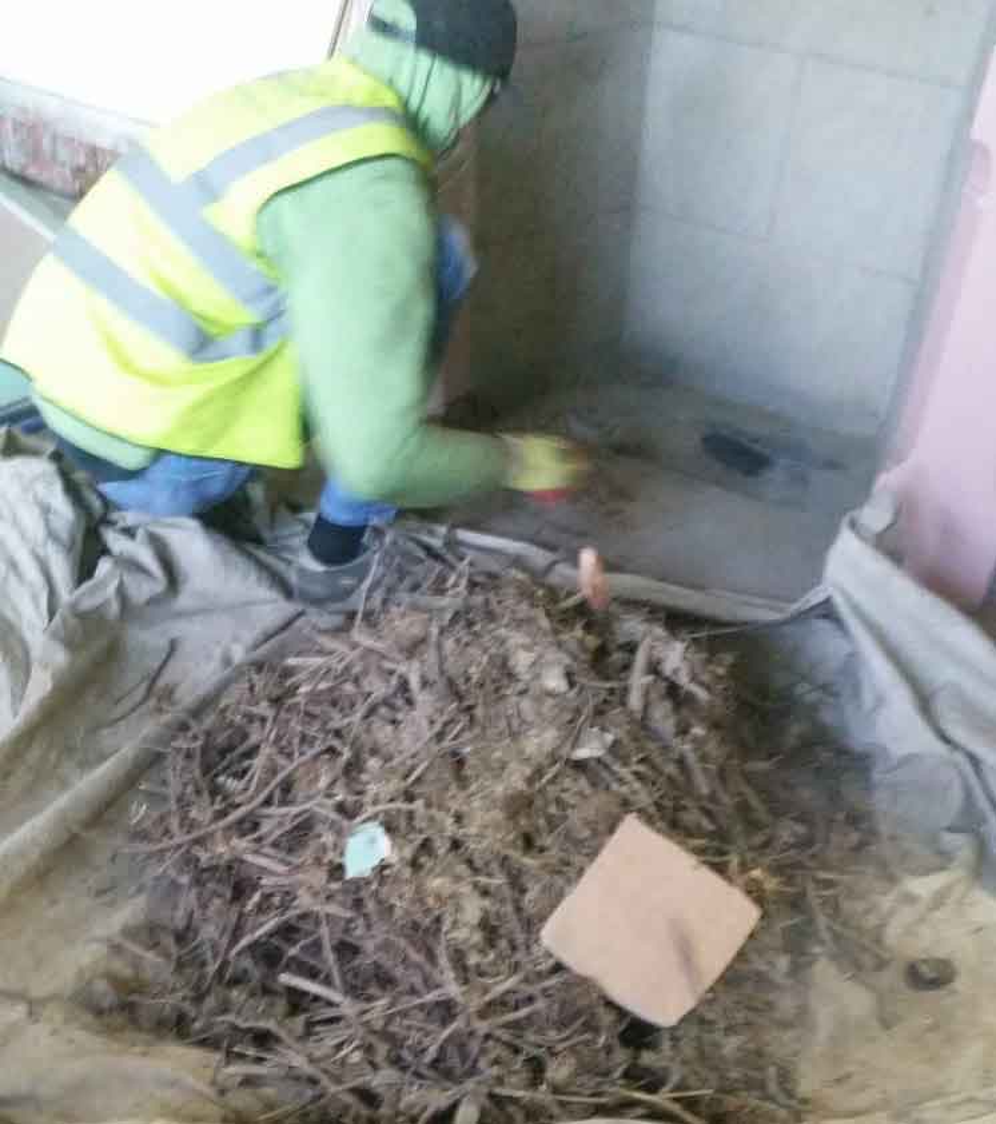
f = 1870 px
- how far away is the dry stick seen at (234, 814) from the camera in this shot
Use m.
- Approximately 1.92 meters
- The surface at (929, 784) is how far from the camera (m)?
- Approximately 2.02 meters
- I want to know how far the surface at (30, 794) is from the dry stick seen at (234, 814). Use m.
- Approximately 0.23 meters
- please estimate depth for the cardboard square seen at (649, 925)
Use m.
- Approximately 1.78 meters
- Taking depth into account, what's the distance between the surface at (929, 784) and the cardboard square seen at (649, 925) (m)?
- Approximately 0.42 meters
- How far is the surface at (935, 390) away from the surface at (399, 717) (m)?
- Approximately 0.75 meters
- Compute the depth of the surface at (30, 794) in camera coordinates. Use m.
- Approximately 1.98 meters
